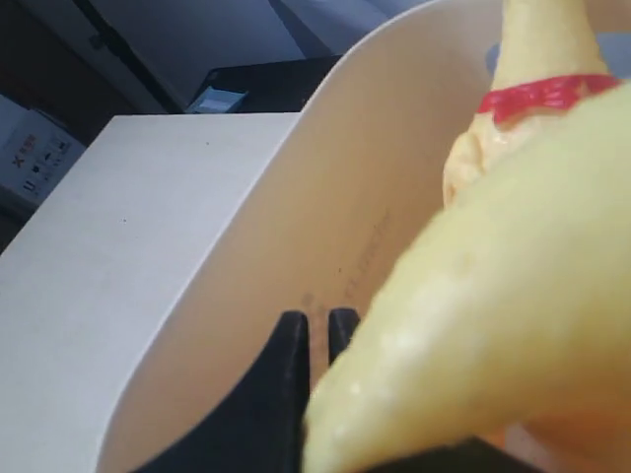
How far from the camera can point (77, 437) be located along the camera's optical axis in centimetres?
37.3

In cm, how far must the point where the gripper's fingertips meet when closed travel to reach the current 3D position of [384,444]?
5.4

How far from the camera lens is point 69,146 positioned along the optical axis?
1.53m

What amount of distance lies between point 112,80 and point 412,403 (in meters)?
1.86

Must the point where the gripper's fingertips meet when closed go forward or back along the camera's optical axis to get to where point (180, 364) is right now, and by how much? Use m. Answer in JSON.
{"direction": "forward", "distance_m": 0.065}

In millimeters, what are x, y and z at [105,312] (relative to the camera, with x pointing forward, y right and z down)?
(454, -194, 90)

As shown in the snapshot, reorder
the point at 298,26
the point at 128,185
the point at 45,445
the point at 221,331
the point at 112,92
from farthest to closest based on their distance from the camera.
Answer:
the point at 112,92 > the point at 298,26 > the point at 128,185 > the point at 45,445 > the point at 221,331

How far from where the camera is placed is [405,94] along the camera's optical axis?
250 millimetres

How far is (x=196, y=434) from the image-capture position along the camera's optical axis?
0.230ft

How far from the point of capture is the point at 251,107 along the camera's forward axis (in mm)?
954

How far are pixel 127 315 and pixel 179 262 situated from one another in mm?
64

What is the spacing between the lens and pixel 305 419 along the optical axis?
2.87 inches

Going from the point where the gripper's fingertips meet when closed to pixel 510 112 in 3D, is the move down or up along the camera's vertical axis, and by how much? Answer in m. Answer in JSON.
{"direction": "up", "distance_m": 0.070}

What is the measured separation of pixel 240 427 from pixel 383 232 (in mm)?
192

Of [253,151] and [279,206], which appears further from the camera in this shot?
[253,151]

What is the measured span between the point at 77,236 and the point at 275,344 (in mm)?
548

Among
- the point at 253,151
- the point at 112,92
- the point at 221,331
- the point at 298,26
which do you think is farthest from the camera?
the point at 112,92

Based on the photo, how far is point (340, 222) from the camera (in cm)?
24.0

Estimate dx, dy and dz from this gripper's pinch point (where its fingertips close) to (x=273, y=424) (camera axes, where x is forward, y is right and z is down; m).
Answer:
(-0.049, -0.008, -0.003)

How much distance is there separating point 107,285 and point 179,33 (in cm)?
81.0

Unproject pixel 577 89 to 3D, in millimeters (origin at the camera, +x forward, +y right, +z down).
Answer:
(159, 85, -41)

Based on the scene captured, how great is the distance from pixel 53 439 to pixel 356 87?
14.16 inches

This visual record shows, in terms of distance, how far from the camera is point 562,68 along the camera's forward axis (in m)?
0.17

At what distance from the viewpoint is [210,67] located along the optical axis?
1.18 metres

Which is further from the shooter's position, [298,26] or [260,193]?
[298,26]

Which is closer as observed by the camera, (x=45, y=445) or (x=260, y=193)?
(x=260, y=193)

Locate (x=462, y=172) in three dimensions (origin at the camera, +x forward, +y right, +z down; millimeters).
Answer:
(178, 54, -16)
